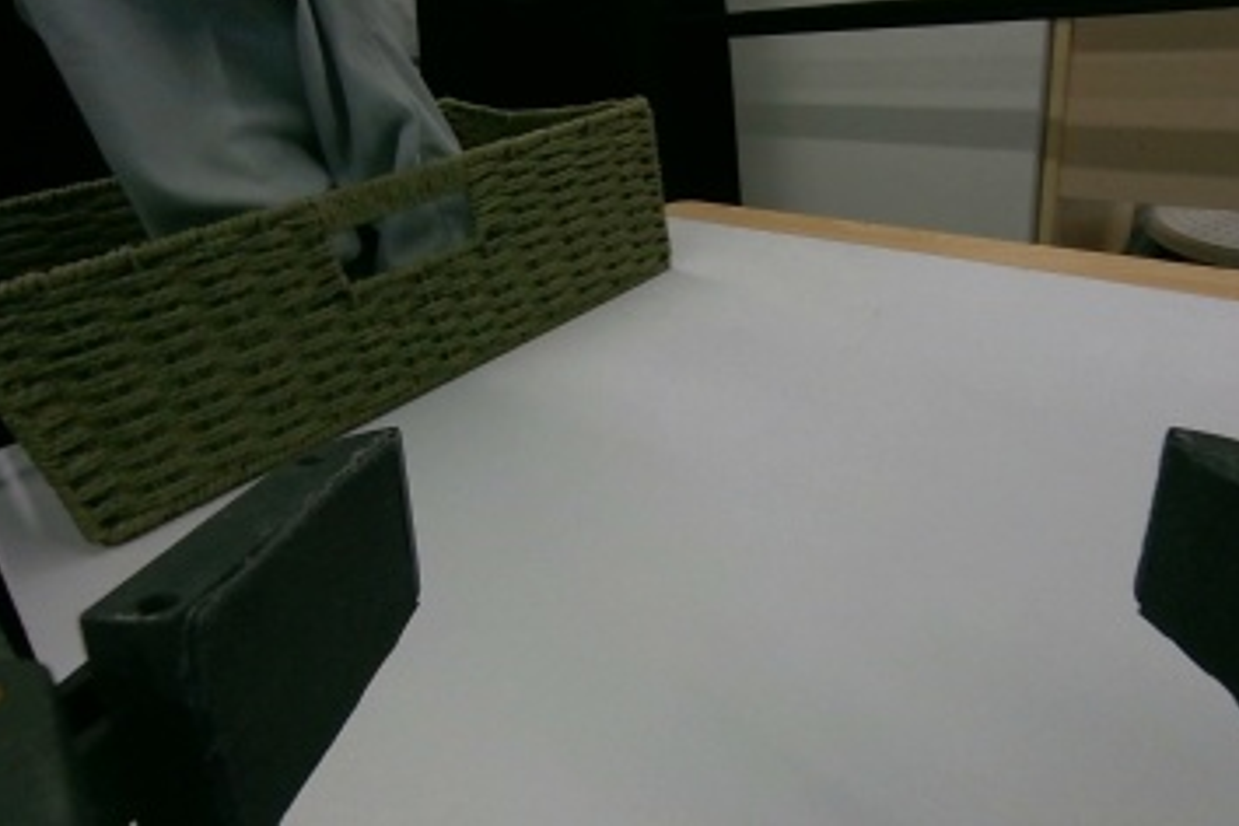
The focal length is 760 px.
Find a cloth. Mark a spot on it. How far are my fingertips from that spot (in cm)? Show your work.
Where the fingertips would meet: pixel (766, 450), depth ≈ 11.2 cm
Cloth: pixel (250, 92), depth ≈ 38.2 cm
Forward = object depth - fingertip depth = 38.2 - 11.2 = 27.0 cm
Right of the fingertips ≈ -23.9 cm
Down from the fingertips ≈ -16.5 cm
Total distance = √(forward² + right² + down²) = √(27.0² + (-23.9)² + (-16.5)²) = 39.7 cm
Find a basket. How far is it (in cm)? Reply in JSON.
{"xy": [180, 355], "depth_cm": 34.5}
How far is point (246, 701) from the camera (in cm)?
6.2
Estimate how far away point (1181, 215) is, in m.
1.729
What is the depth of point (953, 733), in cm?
21.0
